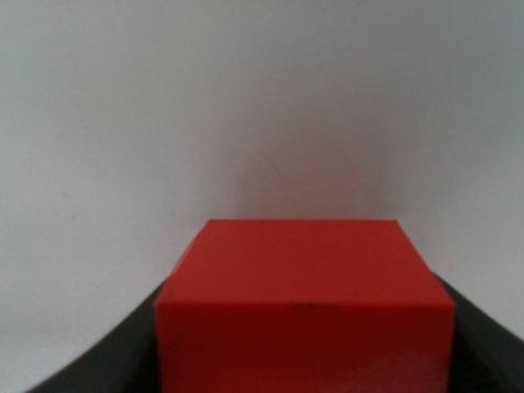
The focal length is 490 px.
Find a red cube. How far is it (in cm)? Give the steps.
Location: (305, 305)
Endpoints: (156, 306), (453, 306)
Size in pixels = 453 - 156 = 297 px
Real size ≈ 5.4 cm
Depth = focal length × real size / size in pixels = 490 × 5.4 / 297 = 8.9 cm
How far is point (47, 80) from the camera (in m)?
0.126
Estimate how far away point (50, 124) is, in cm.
13.0
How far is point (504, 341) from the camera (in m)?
0.084
